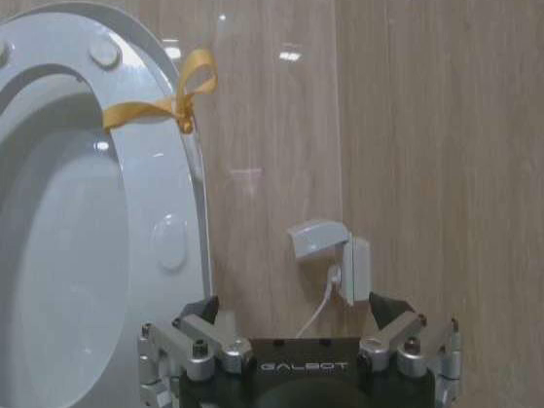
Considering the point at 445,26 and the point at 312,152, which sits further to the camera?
the point at 312,152

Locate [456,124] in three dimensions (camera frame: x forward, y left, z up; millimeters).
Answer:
(356, -214, 69)

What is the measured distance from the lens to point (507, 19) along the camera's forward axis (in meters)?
0.286

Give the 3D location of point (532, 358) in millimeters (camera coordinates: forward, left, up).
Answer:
(270, -233, -104)

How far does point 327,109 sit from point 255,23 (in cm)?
22.5

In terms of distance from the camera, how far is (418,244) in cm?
44.1

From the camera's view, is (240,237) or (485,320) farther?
(240,237)

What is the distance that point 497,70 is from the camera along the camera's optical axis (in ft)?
0.978

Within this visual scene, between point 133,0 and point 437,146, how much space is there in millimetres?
682

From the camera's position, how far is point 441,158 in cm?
38.5

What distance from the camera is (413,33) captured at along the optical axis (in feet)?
1.442

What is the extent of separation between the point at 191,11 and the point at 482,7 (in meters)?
0.604

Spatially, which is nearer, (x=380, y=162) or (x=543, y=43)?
(x=543, y=43)

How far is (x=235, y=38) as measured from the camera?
73.5 centimetres

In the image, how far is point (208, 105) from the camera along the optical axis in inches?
28.52

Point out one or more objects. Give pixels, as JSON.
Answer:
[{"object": "strap", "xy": [160, 106]}, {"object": "raised lid", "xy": [56, 232]}]

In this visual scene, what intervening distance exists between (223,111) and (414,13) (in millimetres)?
427

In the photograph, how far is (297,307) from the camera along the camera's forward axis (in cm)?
71.5
